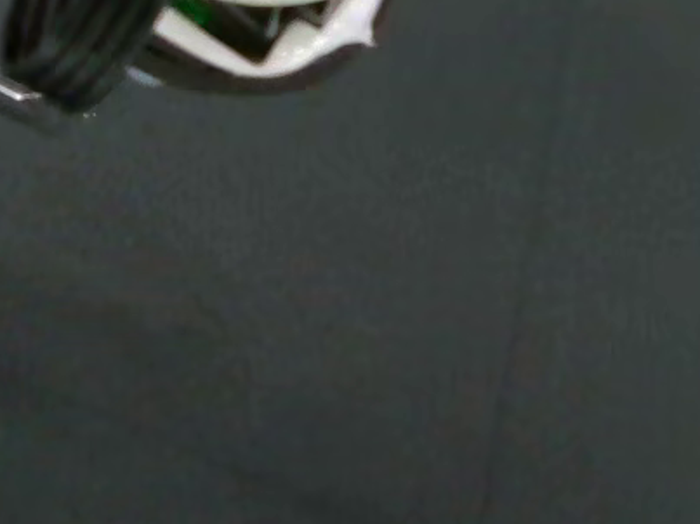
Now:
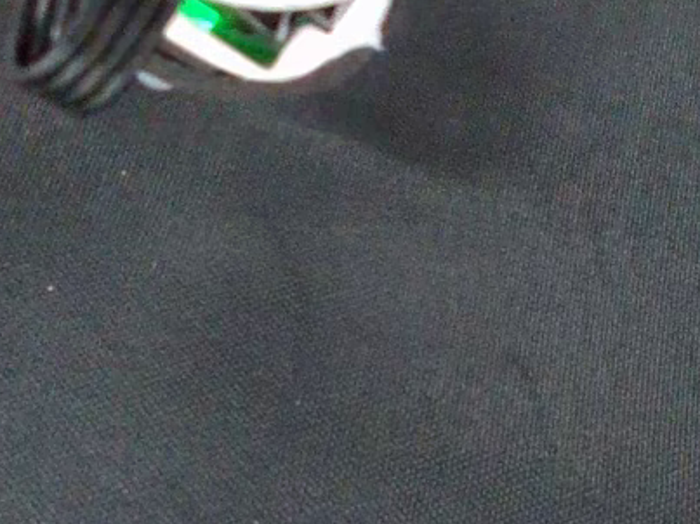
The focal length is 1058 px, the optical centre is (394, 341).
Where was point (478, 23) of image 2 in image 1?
[194, 419]
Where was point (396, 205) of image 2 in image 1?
[139, 510]
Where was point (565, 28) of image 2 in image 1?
[236, 426]
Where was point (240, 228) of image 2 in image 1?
[62, 515]
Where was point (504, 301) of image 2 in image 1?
out of view
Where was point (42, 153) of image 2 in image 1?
out of view
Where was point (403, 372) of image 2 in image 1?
out of view
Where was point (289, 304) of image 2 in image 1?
out of view
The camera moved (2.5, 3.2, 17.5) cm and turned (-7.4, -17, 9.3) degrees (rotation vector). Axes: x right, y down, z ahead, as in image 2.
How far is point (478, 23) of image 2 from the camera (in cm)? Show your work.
Match in image 1: (194, 419)
Lens distortion: small
Without the rotation = (194, 419) rotated by (7.4, 17, -9.3) degrees = (514, 287)
Parallax in y = 287 - 23 = 264 px
Pixels from centre = 287 - 341 = -54 px
Depth = (focal length · move down - pixels from centre · move ahead) / parallax = (1058 · 3.2 - (-54) · 17.5) / 264 = (3385.6 - (-945)) / 264 = 4330.6 / 264 = 16.4 cm
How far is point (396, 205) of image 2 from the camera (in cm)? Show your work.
Match in image 1: (139, 510)
Lens distortion: small
Without the rotation = (139, 510) rotated by (7.4, 17, -9.3) degrees = (477, 382)
Parallax in y = 382 - 205 = 177 px
Pixels from centre = 382 - 341 = 41 px
Depth = (focal length · move down - pixels from centre · move ahead) / parallax = (1058 · 3.2 - 41 · 17.5) / 177 = (3385.6 - 717.5) / 177 = 2668.1 / 177 = 15.1 cm
